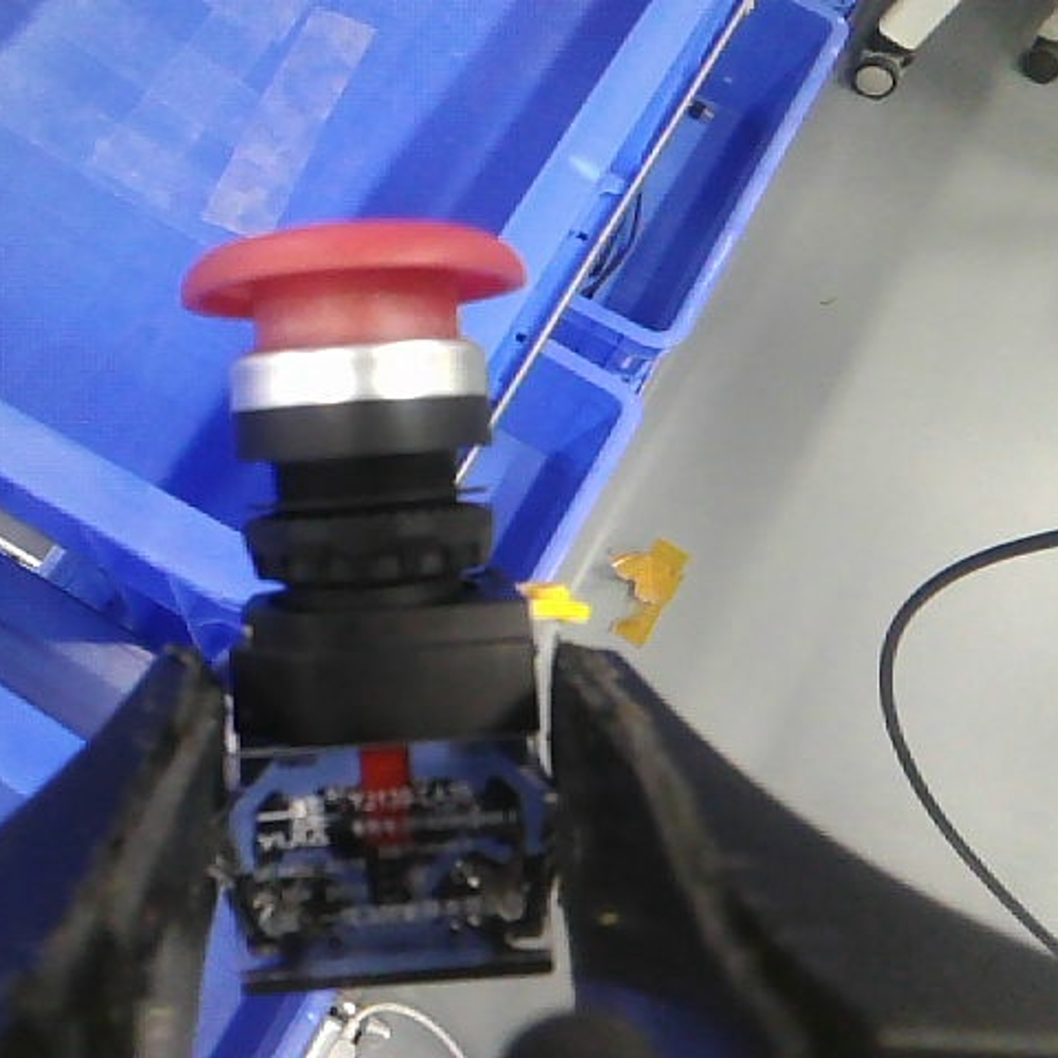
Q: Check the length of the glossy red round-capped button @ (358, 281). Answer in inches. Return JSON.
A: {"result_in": 1.5}
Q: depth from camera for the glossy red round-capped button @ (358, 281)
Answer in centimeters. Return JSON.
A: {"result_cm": 11.4}
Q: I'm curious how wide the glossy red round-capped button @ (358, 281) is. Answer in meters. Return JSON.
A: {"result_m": 0.012}
